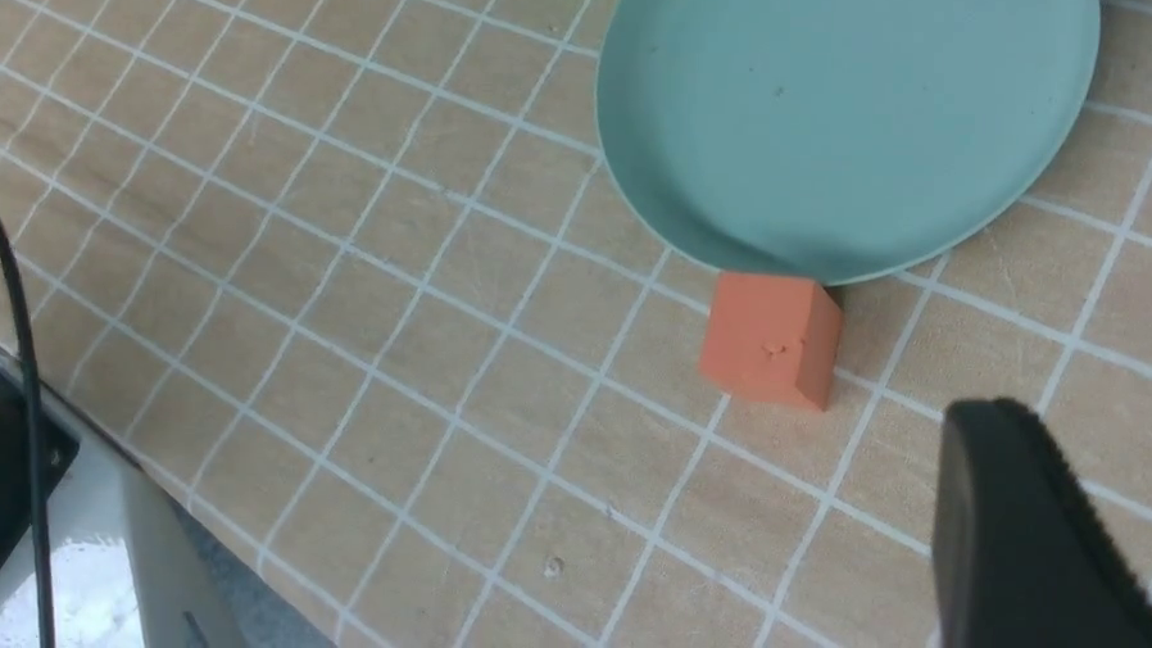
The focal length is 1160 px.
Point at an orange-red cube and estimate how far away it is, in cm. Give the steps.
Location: (769, 341)
Edges: (706, 329), (837, 350)
Size in pixels = sqrt((837 - 706)^2 + (350 - 329)^2) = 133 px
Physical size ≈ 4.5 cm
Distance = focal length * physical size / size in pixels = 1160 * 4.5 / 133 = 39.2 cm
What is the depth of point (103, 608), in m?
0.484
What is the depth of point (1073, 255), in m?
0.381
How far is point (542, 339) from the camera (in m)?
0.449
